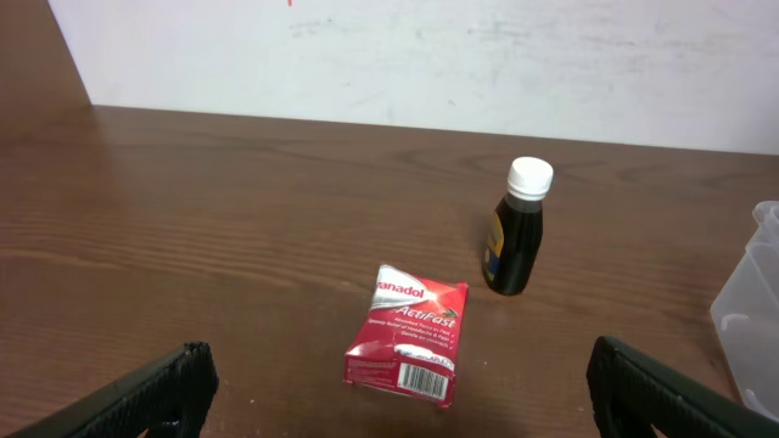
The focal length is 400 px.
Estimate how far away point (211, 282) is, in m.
0.332
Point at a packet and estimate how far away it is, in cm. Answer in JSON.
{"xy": [402, 354], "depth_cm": 24.2}
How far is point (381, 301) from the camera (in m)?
0.273
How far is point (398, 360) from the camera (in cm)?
24.5
